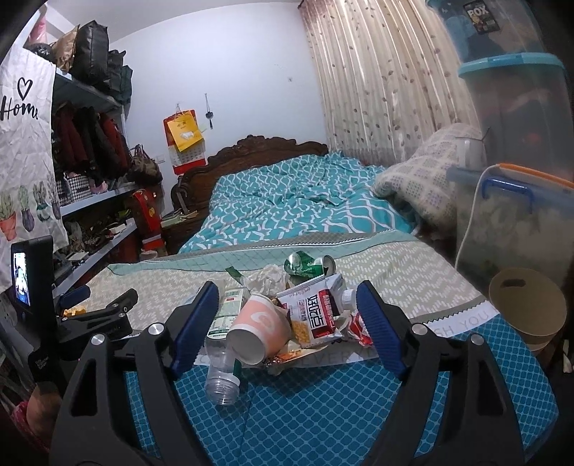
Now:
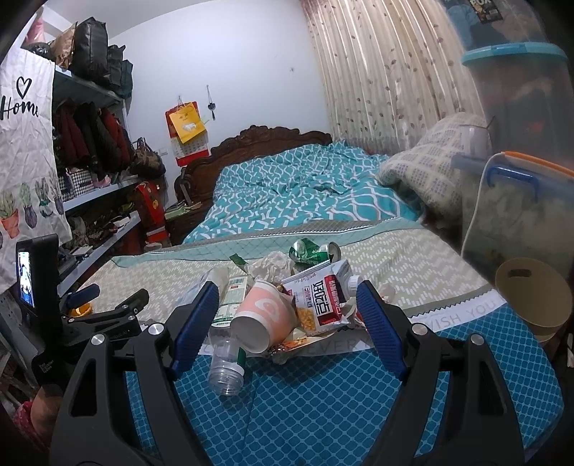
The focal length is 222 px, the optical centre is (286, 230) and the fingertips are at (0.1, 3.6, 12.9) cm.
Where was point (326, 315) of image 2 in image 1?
[320, 328]
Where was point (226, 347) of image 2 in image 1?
[222, 358]
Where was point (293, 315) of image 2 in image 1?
[288, 328]
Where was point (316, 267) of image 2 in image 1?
[311, 281]
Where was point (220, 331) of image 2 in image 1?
[216, 342]
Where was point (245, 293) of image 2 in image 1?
[240, 305]
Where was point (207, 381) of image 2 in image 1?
[203, 391]
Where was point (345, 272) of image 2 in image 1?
[339, 286]
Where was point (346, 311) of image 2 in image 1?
[340, 324]
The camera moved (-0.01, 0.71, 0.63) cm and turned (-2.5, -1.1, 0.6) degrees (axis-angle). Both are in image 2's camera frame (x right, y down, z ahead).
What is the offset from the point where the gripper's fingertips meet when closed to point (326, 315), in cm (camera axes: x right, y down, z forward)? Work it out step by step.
Same point in image 1: (320, 328)
Lens distortion: small
Corrected for the turn = (320, 328) rotated by (2.5, 1.1, -0.6) degrees = (325, 317)
Disparity in y = 317 − 315 = 2 px, too small to triangulate
Depth ≈ 24.4 cm
Right of the camera ≈ 4.7 cm
Down from the camera ≈ 10.0 cm
Offset = (right, down, depth) − fingertips = (4.7, 10.0, 24.4) − (0.1, 3.6, 12.9) = (4.6, 6.4, 11.5) cm
Between the fingers? no
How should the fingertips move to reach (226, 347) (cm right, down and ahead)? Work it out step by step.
Same point in image 1: (222, 358)
Lens distortion: too large to triangulate
Depth ≈ 23.2 cm
Right of the camera ≈ -7.2 cm
Down from the camera ≈ 14.0 cm
Offset = (right, down, depth) − fingertips = (-7.2, 14.0, 23.2) − (0.1, 3.6, 12.9) = (-7.3, 10.4, 10.3) cm
Between the fingers? no
